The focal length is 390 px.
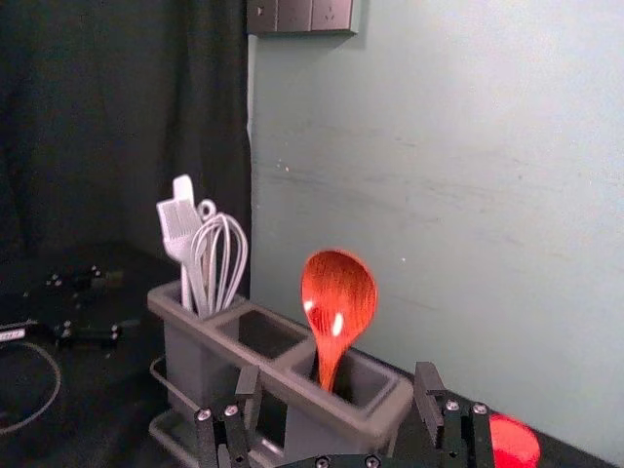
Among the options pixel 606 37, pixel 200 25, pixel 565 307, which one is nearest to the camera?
pixel 606 37

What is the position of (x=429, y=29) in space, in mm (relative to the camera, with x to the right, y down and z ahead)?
(213, -371, 687)

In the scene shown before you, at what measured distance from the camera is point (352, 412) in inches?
9.02

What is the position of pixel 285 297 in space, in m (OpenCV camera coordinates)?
(-0.070, 0.168, 1.030)

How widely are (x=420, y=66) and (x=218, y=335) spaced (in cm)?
63.4

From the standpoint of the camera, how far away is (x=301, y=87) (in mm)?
860

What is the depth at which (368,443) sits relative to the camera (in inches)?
8.63

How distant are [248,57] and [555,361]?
90.7 centimetres

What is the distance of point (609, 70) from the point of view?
0.56 metres

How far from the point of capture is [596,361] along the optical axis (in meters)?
0.66

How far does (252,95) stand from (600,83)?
2.278 ft

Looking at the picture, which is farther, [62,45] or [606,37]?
[62,45]

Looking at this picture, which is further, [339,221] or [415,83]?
[339,221]

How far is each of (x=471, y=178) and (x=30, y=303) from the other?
0.68m

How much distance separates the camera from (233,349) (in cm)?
27.9

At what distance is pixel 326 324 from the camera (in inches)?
11.03

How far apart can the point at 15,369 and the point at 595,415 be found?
90.2cm

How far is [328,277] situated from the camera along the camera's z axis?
28.0 cm

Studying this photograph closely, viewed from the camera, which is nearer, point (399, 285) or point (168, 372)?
point (168, 372)

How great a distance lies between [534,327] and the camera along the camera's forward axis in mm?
701

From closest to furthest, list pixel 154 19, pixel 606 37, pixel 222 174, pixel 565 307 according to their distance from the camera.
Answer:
pixel 606 37 < pixel 565 307 < pixel 154 19 < pixel 222 174

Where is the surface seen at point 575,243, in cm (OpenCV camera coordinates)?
(44.2, 1.4, 63.6)

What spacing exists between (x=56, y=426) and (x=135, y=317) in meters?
0.22
